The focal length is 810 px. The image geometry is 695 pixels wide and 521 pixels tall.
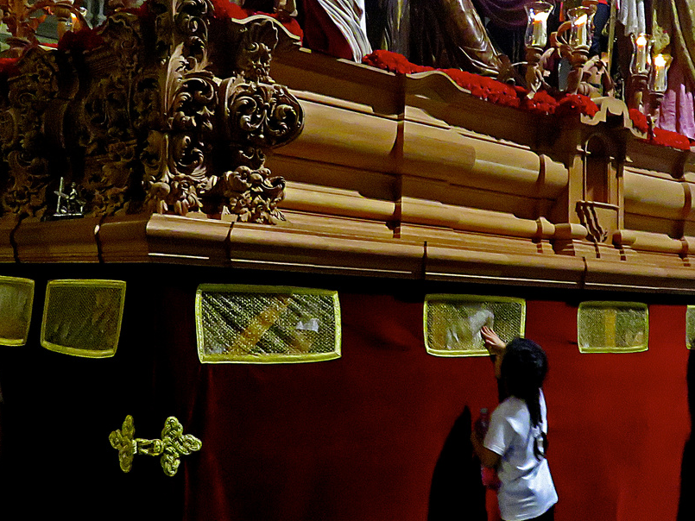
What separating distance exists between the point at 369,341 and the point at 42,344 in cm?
148

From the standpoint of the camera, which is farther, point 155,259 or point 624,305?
point 624,305

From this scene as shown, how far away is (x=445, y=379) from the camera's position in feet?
12.8

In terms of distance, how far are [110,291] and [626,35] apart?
4677 millimetres

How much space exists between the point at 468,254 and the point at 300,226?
86 cm

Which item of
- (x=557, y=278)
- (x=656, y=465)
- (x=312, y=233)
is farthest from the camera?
(x=656, y=465)

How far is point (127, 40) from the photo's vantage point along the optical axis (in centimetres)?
315

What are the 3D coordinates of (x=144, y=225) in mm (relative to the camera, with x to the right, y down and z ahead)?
(-704, -125, 2839)

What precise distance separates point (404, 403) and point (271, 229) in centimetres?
109

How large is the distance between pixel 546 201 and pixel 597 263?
0.48m

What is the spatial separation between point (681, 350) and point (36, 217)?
4020mm

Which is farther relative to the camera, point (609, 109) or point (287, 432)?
point (609, 109)

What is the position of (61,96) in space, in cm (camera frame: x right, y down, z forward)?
(-134, -77, 378)

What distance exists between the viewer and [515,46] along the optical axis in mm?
6391

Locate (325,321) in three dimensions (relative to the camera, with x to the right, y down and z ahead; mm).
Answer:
(-89, 250, 3435)

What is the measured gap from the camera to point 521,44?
641cm

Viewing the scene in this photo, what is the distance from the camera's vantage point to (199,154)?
3071mm

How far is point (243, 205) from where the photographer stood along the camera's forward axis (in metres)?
3.19

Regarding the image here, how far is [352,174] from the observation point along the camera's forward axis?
380cm

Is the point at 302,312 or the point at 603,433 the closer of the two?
the point at 302,312

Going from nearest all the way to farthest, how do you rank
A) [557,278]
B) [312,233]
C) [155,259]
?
[155,259] → [312,233] → [557,278]

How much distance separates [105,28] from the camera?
334cm

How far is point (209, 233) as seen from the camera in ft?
9.67
